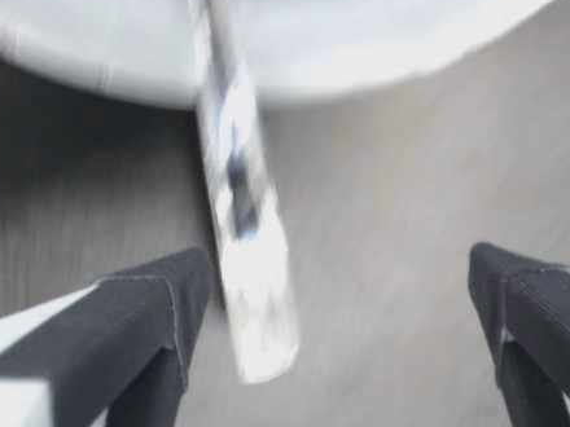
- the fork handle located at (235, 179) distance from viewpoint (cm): 20.5
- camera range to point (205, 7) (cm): 17.9
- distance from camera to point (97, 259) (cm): 20.6
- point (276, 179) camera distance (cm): 20.9
